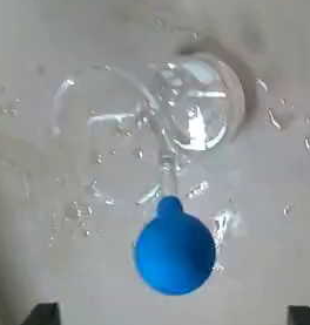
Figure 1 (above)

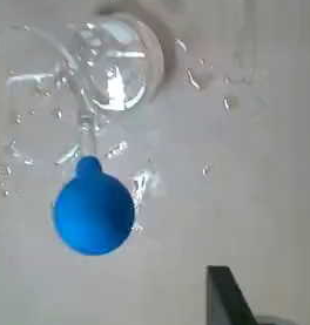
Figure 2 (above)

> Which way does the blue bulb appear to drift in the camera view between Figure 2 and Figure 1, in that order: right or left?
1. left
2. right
2
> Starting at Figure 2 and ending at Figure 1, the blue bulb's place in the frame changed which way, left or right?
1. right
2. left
1
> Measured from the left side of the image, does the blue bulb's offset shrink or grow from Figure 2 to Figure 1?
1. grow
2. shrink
1
